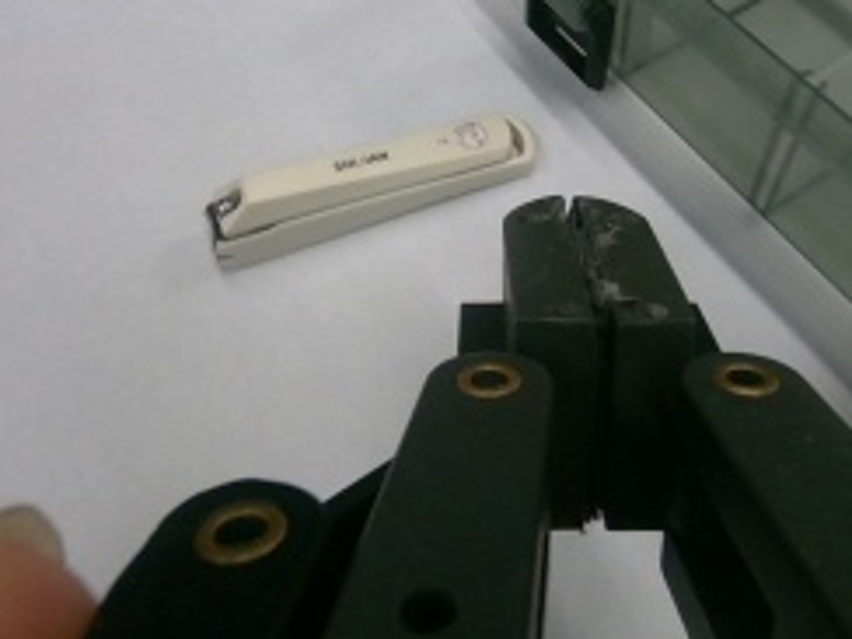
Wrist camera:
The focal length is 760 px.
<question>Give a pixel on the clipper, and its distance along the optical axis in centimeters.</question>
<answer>(364, 183), 16 centimetres</answer>
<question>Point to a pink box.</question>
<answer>No pink box in view, so I can't say.</answer>
